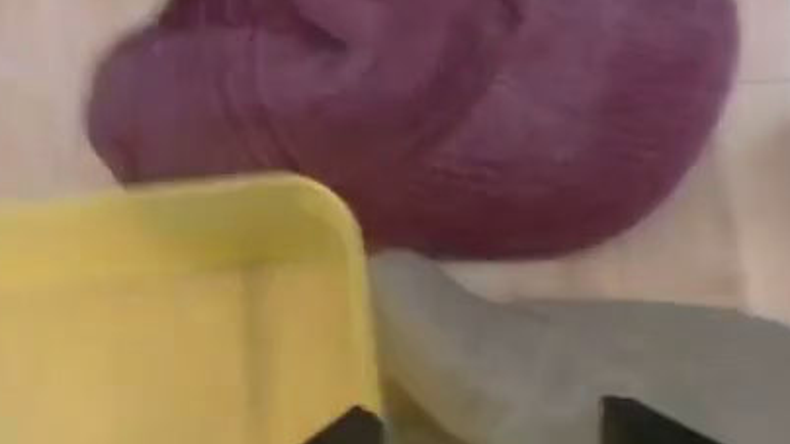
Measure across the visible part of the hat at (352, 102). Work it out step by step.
Physical size ≈ 19.4 cm
Edge pixels: (90, 102), (720, 102)
Size in the image = 720 - 90 = 630 px
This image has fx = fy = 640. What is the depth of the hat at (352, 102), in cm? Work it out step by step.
Depth = focal length × physical size / size in the image = 640 × 19.4 / 630 = 19.7 cm
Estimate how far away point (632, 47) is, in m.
0.194
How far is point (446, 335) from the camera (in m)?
0.180
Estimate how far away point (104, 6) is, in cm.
22.9
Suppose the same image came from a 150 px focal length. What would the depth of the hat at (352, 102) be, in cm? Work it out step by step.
Depth = focal length × physical size / size in the image = 150 × 19.4 / 630 = 4.6 cm
